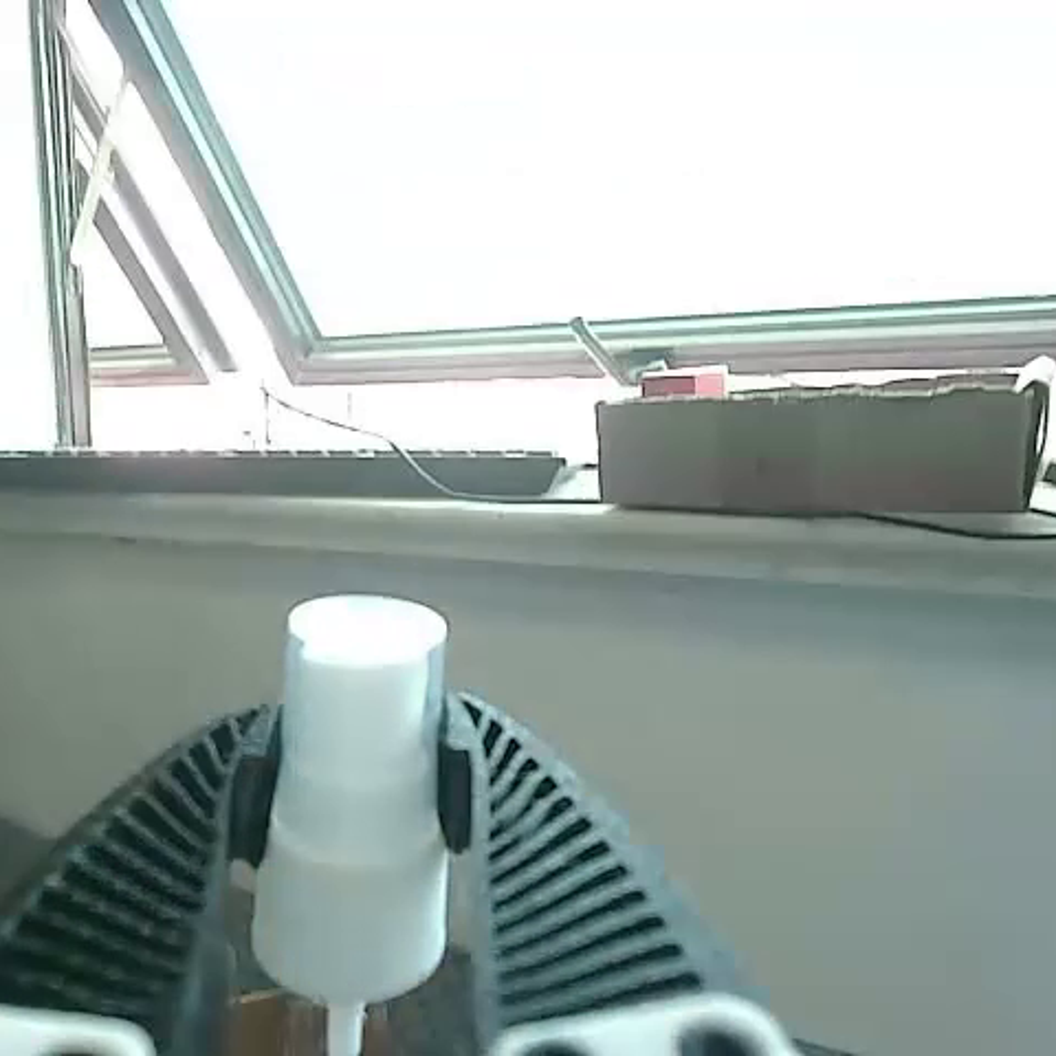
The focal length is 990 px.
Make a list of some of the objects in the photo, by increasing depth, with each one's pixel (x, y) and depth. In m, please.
1. brown cardboard box: [962, 445]; 0.402 m
2. small red box: [711, 379]; 0.514 m

